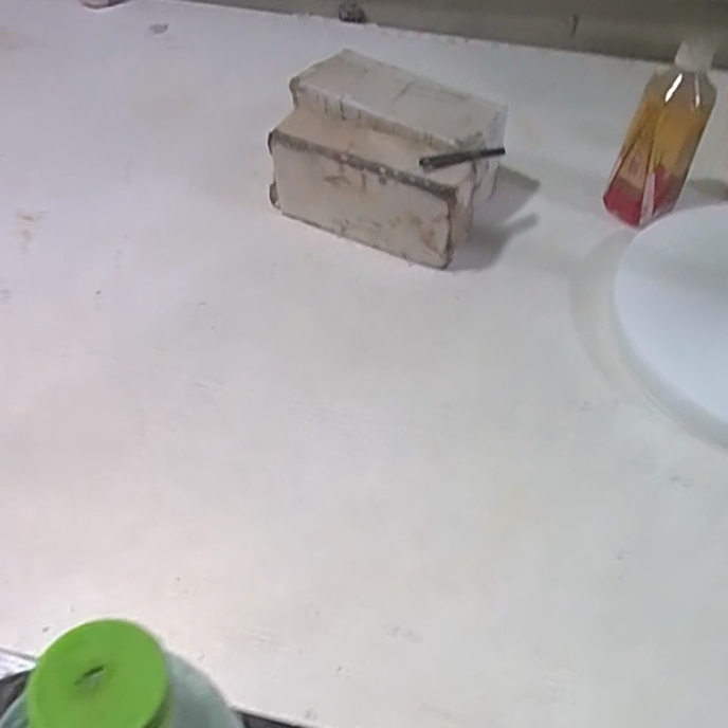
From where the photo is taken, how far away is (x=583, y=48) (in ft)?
3.300

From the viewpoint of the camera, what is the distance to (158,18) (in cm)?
119.8

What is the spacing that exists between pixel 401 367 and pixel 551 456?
0.513 feet

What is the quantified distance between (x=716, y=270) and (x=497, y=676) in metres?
0.437

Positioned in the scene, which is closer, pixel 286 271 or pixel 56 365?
pixel 56 365

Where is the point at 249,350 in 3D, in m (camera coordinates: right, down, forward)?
(-0.109, -0.013, 0.622)

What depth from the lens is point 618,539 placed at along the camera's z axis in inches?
19.46

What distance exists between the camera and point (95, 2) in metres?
1.342

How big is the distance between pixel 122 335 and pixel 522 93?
0.619 m

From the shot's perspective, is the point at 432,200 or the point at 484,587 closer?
the point at 484,587

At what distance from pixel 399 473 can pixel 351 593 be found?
106 millimetres

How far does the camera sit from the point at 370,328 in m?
0.644

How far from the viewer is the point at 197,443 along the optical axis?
0.539m

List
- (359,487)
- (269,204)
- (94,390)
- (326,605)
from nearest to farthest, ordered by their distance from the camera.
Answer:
(326,605) → (359,487) → (94,390) → (269,204)

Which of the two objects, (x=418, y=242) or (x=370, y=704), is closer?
(x=370, y=704)

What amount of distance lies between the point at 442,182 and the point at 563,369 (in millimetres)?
207

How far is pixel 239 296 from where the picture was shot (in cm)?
70.1

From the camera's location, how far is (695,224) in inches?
26.33

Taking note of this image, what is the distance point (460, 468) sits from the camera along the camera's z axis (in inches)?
21.14

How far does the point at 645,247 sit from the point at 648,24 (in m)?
0.510

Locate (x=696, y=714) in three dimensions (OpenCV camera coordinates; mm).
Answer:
(213, 224, 418)

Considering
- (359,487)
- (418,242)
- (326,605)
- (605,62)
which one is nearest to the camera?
(326,605)

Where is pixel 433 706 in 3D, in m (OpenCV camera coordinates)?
(0.045, 0.220, 0.421)
